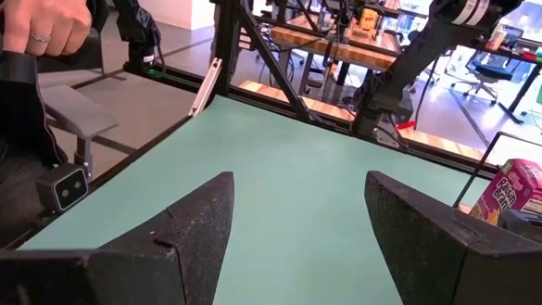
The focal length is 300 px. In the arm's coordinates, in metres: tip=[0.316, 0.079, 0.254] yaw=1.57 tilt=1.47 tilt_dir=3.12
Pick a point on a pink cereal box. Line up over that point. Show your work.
Pink cereal box: at (523, 190)
Spot straight below the gripper: below the picture
Error right in the picture ≈ 0.299 m
Error up in the picture ≈ 0.197 m
Picture right, in the arm's axes = (cos(yaw), sin(yaw)) = (cos(1.57), sin(1.57)) = (0.001, 1.000)
Picture up, in the arm's axes = (-sin(yaw), cos(yaw)) = (-1.000, 0.001)
Move = error right × picture right + error up × picture up = 0.299 × (0.001, 1.000) + 0.197 × (-1.000, 0.001) = (-0.197, 0.299) m
New position = tip + move = (0.316, 0.079) + (-0.197, 0.299) = (0.119, 0.378) m
Distance to move = √((-0.197)² + 0.299²) = 0.358 m
Lined up before the move (within 0.02 m)? 0.358 ≥ 0.02, so no
